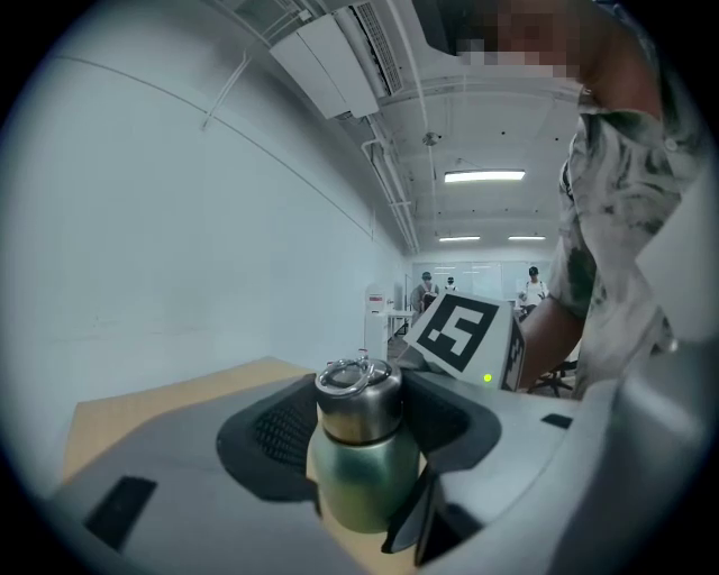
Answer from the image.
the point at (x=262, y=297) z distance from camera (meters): 1.01
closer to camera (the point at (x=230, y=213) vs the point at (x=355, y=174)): point at (x=230, y=213)
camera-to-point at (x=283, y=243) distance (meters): 1.18
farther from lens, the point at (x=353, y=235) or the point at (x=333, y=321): point at (x=353, y=235)
